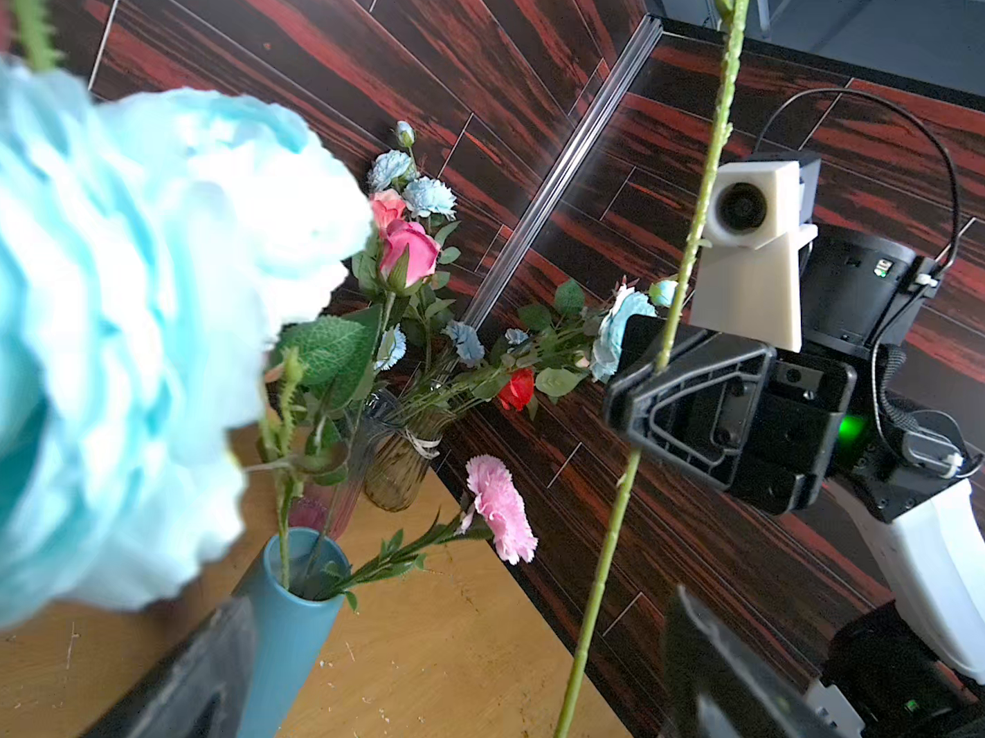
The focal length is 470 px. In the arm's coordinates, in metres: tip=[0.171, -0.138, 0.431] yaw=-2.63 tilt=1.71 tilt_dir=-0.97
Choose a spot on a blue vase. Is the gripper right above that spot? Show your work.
Blue vase: at (288, 623)
Where the gripper would land: below the picture
Error right in the picture ≈ 0.003 m
Error up in the picture ≈ 0.187 m
Picture right, in the arm's axes = (cos(yaw), sin(yaw)) = (cos(-2.63), sin(-2.63)) = (-0.872, -0.490)
Picture up, in the arm's axes = (-sin(yaw), cos(yaw)) = (0.490, -0.872)
Move = error right · picture right + error up · picture up = 0.003 · (-0.872, -0.490) + 0.187 · (0.490, -0.872) = (0.089, -0.165) m
New position = tip + move = (0.171, -0.138) + (0.089, -0.165) = (0.260, -0.303) m
Distance to move = √(0.089² + (-0.165)²) = 0.187 m
Lined up (within 0.02 m)? 0.187 ≥ 0.02, so no
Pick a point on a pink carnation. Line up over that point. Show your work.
Pink carnation: at (501, 508)
Where the gripper would land: below the picture
Error right in the picture ≈ 0.087 m
Error up in the picture ≈ 0.193 m
Picture right, in the arm's axes = (cos(yaw), sin(yaw)) = (cos(-2.63), sin(-2.63)) = (-0.872, -0.490)
Picture up, in the arm's axes = (-sin(yaw), cos(yaw)) = (0.490, -0.872)
Move = error right · picture right + error up · picture up = 0.087 · (-0.872, -0.490) + 0.193 · (0.490, -0.872) = (0.019, -0.211) m
New position = tip + move = (0.171, -0.138) + (0.019, -0.211) = (0.190, -0.349) m
Distance to move = √(0.019² + (-0.211)²) = 0.212 m
Lined up to begin with (within 0.02 m)? 0.212 ≥ 0.02, so no
